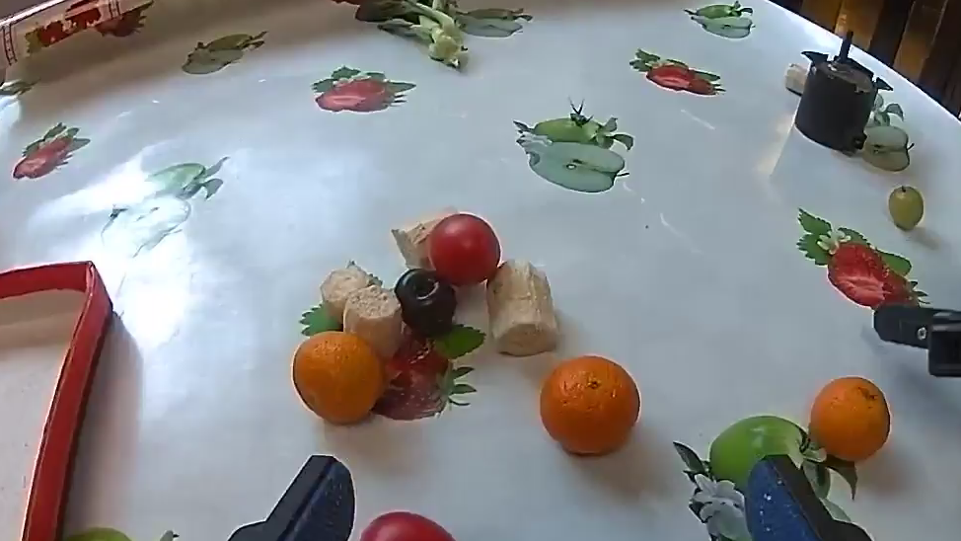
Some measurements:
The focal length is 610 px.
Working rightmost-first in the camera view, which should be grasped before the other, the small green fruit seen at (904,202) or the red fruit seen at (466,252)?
the small green fruit

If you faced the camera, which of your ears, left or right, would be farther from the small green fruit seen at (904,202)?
right

